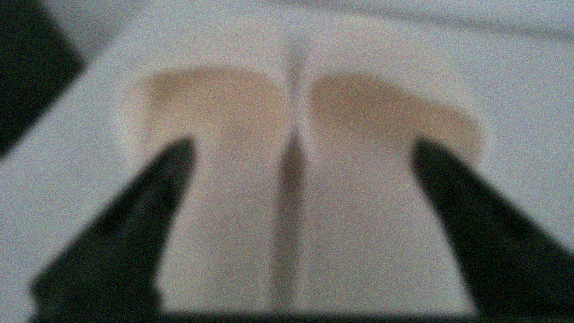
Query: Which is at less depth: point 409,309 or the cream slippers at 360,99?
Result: Point 409,309
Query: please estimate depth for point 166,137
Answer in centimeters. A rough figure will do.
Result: About 25 centimeters
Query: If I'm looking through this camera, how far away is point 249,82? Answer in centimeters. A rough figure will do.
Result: About 26 centimeters
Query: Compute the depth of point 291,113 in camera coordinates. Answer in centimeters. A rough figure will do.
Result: About 25 centimeters
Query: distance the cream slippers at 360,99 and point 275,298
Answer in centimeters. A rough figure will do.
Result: About 17 centimeters
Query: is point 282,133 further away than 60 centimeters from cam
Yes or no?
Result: No
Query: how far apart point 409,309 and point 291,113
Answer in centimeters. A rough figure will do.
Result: About 16 centimeters
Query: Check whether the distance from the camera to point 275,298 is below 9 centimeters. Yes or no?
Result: No
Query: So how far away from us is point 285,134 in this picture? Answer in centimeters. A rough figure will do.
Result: About 24 centimeters
